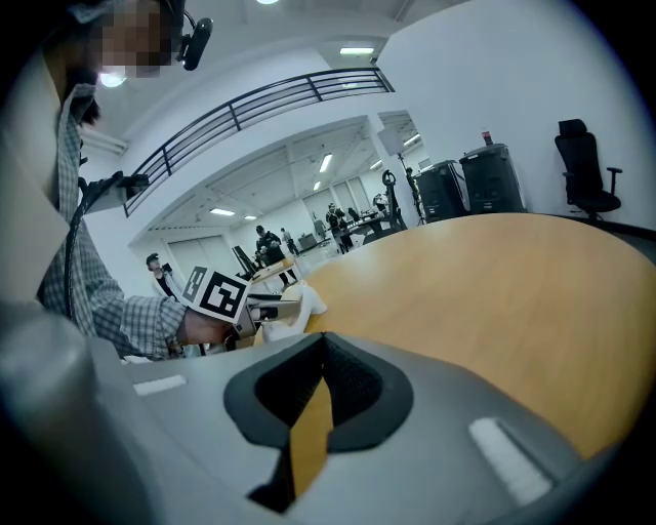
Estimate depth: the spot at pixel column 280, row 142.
184 centimeters

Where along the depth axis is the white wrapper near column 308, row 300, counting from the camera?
29 centimeters

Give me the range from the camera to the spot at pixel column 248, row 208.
387 centimeters

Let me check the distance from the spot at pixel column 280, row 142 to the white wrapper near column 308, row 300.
242 centimeters

